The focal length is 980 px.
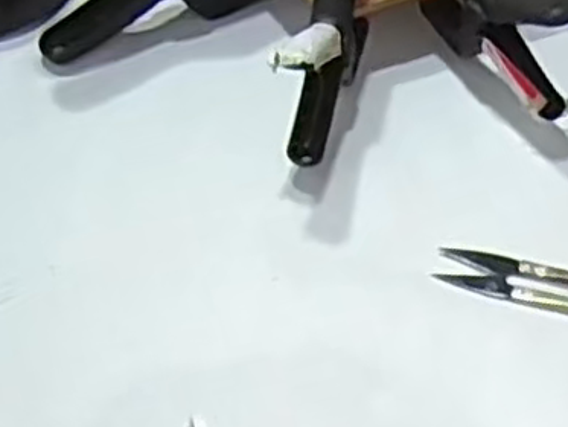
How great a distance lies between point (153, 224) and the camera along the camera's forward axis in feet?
1.527

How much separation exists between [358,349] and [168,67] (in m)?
0.210

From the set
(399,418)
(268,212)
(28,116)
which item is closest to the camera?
(399,418)

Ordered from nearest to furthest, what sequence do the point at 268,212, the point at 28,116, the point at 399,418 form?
the point at 399,418 < the point at 268,212 < the point at 28,116

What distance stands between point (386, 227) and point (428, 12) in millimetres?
143

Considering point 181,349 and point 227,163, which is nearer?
point 181,349

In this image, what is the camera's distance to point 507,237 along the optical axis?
453 mm

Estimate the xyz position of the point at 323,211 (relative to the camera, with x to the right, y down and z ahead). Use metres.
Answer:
(0.019, -0.001, 0.469)

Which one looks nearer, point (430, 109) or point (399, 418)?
point (399, 418)

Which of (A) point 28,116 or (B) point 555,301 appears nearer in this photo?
(B) point 555,301

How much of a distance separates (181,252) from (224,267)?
0.022m

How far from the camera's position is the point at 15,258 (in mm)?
453

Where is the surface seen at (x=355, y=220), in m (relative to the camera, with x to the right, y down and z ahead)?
(0.034, 0.003, 0.465)

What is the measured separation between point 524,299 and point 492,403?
0.057 meters

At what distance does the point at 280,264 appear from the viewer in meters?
0.448

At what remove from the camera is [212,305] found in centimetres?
43.4

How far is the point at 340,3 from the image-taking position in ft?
1.568

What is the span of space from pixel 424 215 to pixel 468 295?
0.051 meters

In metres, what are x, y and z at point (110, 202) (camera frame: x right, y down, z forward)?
(-0.084, -0.006, 0.475)

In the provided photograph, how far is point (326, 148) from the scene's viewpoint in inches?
19.39

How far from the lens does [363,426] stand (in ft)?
1.274

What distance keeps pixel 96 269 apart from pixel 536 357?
0.197 metres

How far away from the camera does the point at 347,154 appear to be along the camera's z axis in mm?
489
